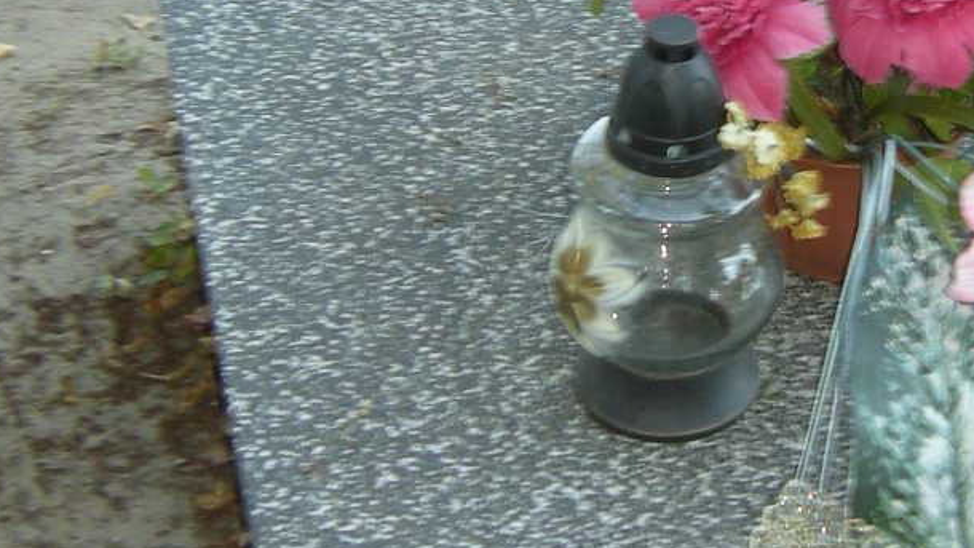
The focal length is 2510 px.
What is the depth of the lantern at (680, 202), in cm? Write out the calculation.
Edges: (644, 27), (736, 419)
Real size ≈ 24.9 cm
Size in the image = sqrt((736 - 644)^2 + (419 - 27)^2) = 403 px
Depth = focal length * real size / size in the image = 2510 * 24.9 / 403 = 155.1 cm
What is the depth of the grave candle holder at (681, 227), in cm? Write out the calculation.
Edges: (645, 26), (735, 419)
Real size ≈ 25.0 cm
Size in the image = sqrt((735 - 645)^2 + (419 - 26)^2) = 403 px
Depth = focal length * real size / size in the image = 2510 * 25.0 / 403 = 155.7 cm
